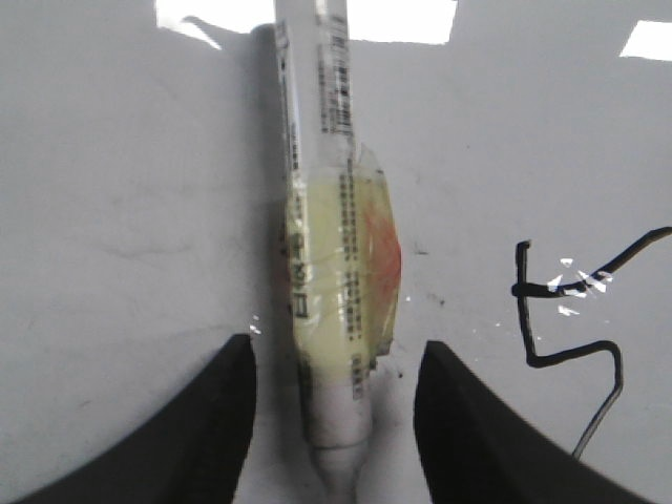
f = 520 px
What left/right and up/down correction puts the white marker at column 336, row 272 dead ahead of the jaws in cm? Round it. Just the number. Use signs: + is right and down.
(0, -3)
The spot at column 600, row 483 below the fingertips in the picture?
yes
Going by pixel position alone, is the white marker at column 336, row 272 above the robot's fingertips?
yes
